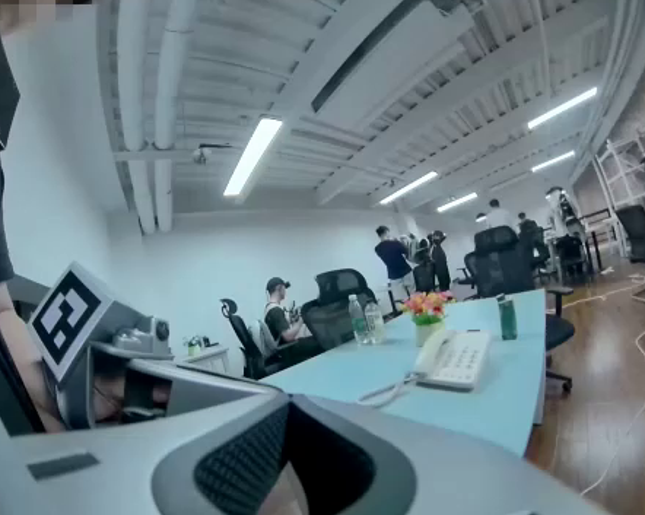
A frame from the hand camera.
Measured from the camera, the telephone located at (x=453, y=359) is 0.47 m away.
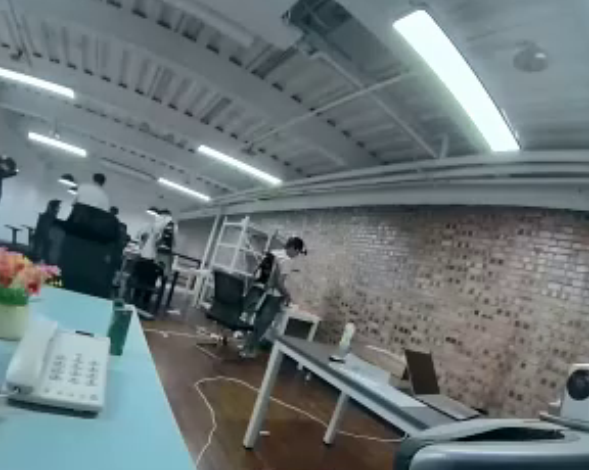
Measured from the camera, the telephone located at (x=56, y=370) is 0.39 m away.
